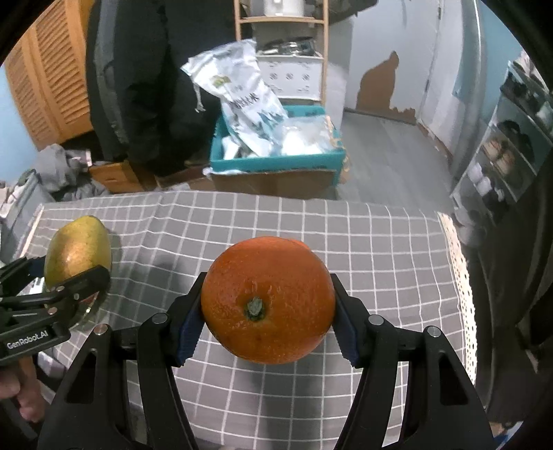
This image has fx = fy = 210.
**Question:** If you stretched a string from the spot at pixel (218, 117) straight to the spot at pixel (129, 135), how long would it be? Tell me briefly.
**Answer:** Looks like 29.4 centimeters.

**Question:** Range to the spot at pixel (325, 332)? Tell me briefly.
**Answer:** Somewhere near 8.4 centimeters.

**Question:** Which lies at the greater depth: the spot at pixel (404, 150) or the spot at pixel (218, 117)? Answer in a sentence.
**Answer:** The spot at pixel (404, 150) is the more distant one.

